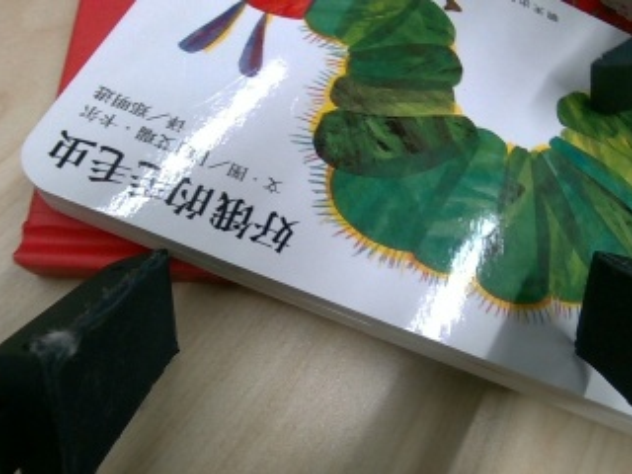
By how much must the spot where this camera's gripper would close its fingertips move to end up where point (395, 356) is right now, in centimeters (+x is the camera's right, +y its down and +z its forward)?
(0.5, 2.3, -0.3)

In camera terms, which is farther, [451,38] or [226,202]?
[451,38]

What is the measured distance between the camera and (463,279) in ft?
0.285

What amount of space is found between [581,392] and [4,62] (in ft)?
0.517

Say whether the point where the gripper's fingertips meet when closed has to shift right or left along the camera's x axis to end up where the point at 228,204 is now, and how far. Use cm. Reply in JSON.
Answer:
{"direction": "left", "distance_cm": 3.2}

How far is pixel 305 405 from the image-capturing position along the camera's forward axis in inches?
3.98

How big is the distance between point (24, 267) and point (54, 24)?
7.3cm

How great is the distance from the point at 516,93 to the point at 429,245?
0.054 meters

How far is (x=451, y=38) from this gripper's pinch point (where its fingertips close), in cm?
6.5

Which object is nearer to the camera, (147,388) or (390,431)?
(147,388)

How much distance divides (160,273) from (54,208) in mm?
36

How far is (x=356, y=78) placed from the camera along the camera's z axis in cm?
10.1

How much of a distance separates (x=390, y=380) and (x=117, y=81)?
0.301ft

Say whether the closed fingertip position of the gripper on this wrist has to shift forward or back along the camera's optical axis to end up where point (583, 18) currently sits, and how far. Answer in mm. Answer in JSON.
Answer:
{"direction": "forward", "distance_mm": 22}

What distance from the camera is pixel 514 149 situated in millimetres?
102

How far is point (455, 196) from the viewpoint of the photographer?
0.308 feet

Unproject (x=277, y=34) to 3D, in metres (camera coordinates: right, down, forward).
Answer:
(-0.009, -0.048, 0.101)

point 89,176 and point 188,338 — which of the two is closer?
point 89,176

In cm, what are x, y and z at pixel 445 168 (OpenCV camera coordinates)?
(2.9, -1.5, 9.6)

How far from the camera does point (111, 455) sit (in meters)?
0.090

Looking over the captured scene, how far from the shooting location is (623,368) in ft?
0.243

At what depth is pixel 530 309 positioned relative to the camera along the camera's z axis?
87mm

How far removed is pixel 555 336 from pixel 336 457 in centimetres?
5.6

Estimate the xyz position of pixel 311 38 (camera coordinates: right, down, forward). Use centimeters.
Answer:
(-0.1, -4.8, 10.2)

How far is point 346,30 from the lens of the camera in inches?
4.17
